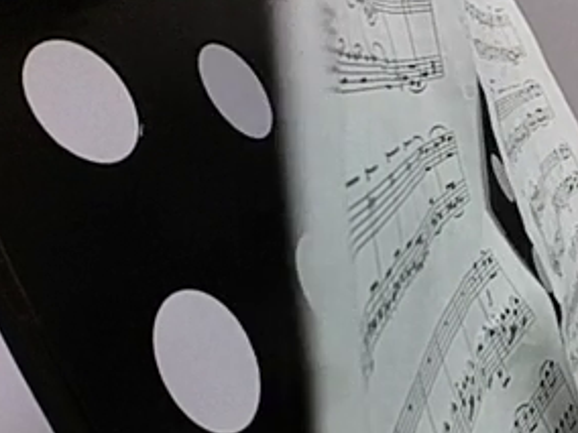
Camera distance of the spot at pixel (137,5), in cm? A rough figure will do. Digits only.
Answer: 13
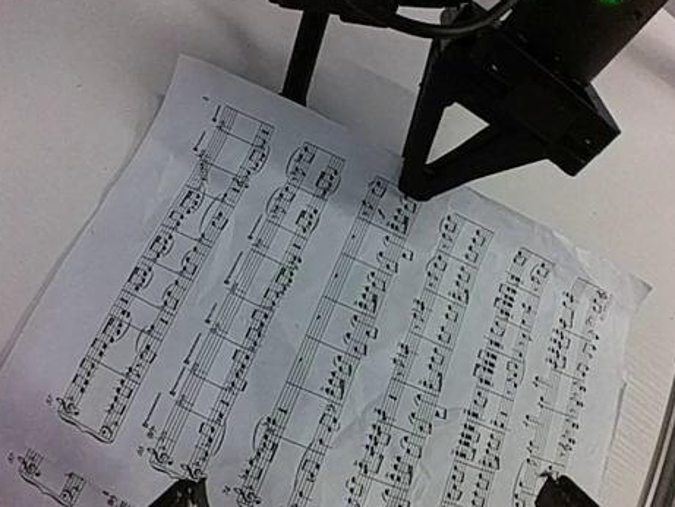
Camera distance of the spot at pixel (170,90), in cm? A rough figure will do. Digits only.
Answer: 27
